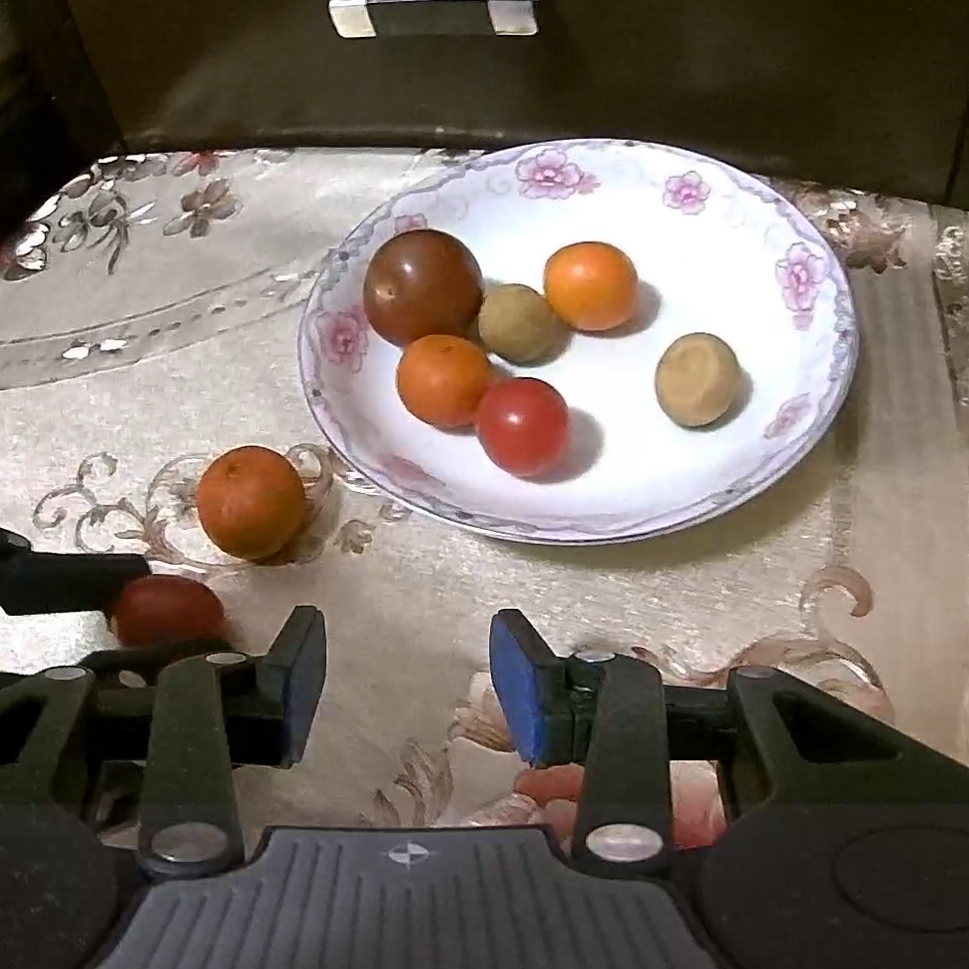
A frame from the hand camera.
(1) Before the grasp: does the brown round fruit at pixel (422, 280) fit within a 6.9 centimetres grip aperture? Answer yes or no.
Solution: Yes
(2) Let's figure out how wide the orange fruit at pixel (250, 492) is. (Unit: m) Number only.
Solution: 0.035
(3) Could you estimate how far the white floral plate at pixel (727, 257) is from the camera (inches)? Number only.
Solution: 9.8
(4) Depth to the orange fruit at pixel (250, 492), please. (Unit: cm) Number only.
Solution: 22.0
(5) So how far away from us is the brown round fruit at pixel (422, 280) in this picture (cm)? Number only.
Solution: 23.6
